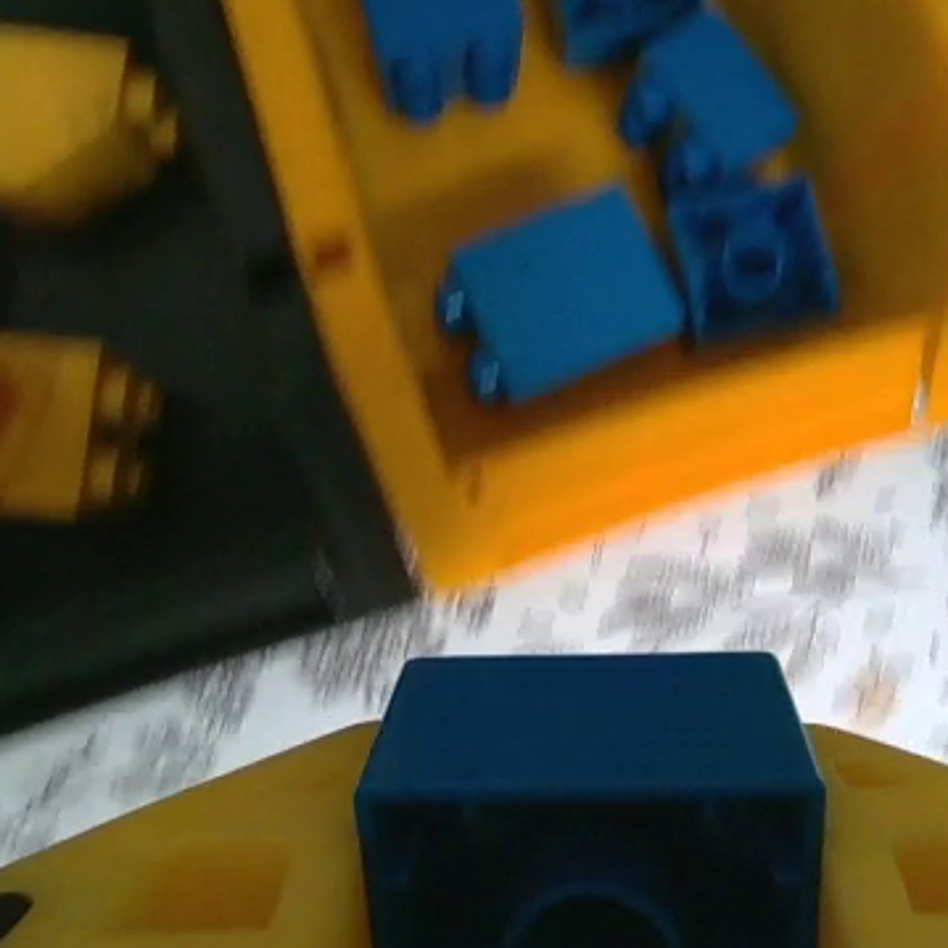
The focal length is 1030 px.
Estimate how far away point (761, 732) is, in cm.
7.5
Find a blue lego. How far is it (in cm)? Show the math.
Pixel: (590, 830)
Endpoints: (363, 841), (822, 841)
Span in pixels = 822 - 363 = 459 px
Physical span ~ 3.1 cm
Depth = focal length * physical span / span in pixels = 1030 * 3.1 / 459 = 7.0 cm
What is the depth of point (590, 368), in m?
0.202
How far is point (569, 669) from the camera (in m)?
0.085
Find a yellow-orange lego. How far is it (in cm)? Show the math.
Pixel: (72, 130)
Endpoints: (54, 224), (85, 34)
Span in pixels = sqrt((85 - 54)**2 + (224 - 34)**2) = 193 px
Physical span ~ 4.1 cm
Depth = focal length * physical span / span in pixels = 1030 * 4.1 / 193 = 21.9 cm
